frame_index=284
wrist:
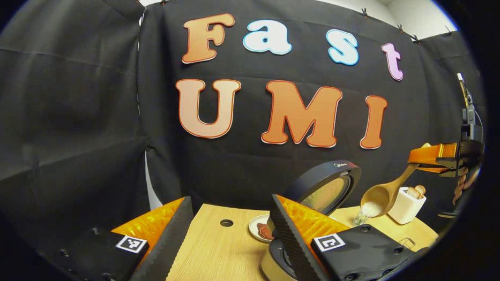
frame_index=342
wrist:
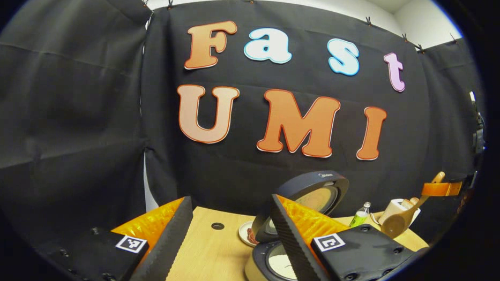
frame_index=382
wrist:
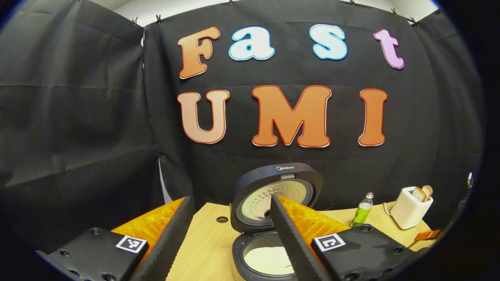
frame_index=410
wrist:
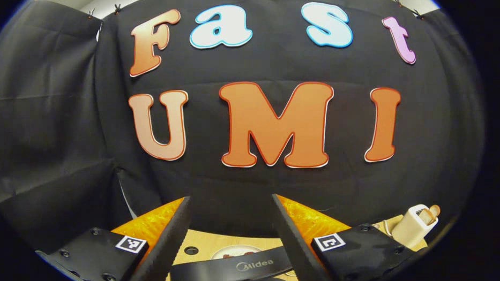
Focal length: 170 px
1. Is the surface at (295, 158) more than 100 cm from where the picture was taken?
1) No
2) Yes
1
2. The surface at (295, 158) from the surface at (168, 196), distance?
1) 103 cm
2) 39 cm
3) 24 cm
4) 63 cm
4
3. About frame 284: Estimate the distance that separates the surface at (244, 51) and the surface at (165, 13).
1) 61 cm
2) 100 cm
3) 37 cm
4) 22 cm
1
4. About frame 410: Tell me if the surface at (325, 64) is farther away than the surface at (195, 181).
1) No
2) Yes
1
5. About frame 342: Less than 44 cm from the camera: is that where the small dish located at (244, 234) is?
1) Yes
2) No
2
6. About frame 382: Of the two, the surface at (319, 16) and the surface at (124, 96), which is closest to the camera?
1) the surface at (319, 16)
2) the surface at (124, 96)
1
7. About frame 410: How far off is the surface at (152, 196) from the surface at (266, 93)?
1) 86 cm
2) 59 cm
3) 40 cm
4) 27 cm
1
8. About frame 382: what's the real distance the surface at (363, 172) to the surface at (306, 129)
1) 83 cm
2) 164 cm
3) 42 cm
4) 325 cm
3
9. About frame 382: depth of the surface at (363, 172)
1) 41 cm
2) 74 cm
2
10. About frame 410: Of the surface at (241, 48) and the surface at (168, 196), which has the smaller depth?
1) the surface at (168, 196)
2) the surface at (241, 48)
2
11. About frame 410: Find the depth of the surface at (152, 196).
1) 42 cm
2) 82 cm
2
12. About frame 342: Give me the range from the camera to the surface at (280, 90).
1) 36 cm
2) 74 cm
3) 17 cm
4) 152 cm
2
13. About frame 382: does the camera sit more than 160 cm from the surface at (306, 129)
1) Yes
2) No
2
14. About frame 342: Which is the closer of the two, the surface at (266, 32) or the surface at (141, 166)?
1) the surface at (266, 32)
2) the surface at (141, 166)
1
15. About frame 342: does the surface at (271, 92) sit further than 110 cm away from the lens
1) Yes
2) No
2
